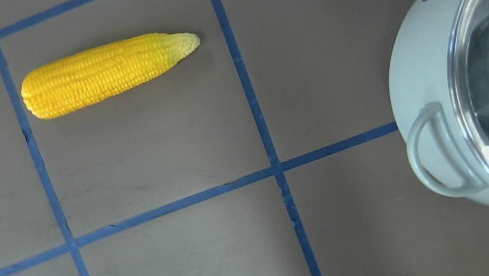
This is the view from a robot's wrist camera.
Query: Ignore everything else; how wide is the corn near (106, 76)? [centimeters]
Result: 5
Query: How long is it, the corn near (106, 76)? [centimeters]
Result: 18
